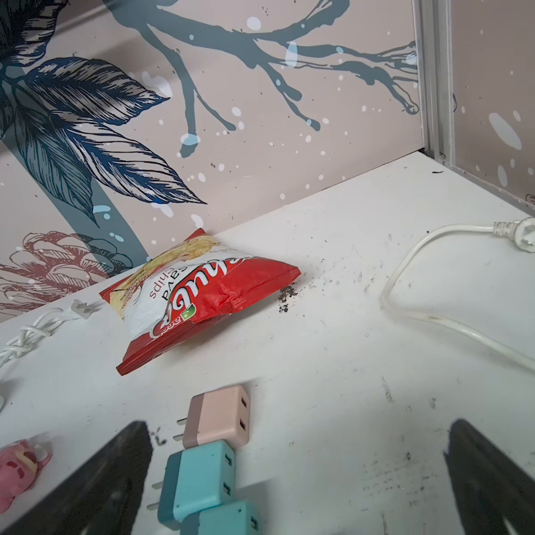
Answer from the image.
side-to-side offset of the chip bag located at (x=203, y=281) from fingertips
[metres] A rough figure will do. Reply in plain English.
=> With respect to the gripper tips, the lateral displacement of the chip bag located at (x=203, y=281) is 0.10 metres to the left.
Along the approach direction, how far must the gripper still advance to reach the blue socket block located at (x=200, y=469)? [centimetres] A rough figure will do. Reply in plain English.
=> Moving straight along its axis, the tool tip reaches the level of the blue socket block located at (x=200, y=469) after 7 centimetres.
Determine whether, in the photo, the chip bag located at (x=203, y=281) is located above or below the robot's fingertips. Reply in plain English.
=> In the photo, the chip bag located at (x=203, y=281) is above the robot's fingertips.
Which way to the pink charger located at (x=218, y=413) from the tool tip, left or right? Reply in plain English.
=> Relative to the end effector, the pink charger located at (x=218, y=413) falls on the left.
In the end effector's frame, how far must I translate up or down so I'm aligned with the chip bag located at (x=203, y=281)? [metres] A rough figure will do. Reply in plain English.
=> The gripper's vertical error to the chip bag located at (x=203, y=281), expressed in its own frame, is 0.08 metres down.
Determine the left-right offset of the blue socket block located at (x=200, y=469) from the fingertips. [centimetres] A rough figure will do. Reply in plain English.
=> The lateral shift required before the jaws line up with the blue socket block located at (x=200, y=469) is 7 centimetres to the left.
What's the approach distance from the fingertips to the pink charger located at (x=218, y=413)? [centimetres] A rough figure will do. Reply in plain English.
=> The approach-axis offset between the TCP and the pink charger located at (x=218, y=413) is 10 centimetres.
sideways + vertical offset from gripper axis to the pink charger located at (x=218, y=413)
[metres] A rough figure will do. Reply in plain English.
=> To center the pink charger located at (x=218, y=413) on the tool axis, the gripper moves 0.06 metres to the left and 0.12 metres down.
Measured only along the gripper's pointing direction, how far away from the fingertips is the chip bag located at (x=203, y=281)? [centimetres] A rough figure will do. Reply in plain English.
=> Depth-wise, along the approach, the chip bag located at (x=203, y=281) lies in front of the fingers by 22 centimetres.
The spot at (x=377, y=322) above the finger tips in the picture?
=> Yes.
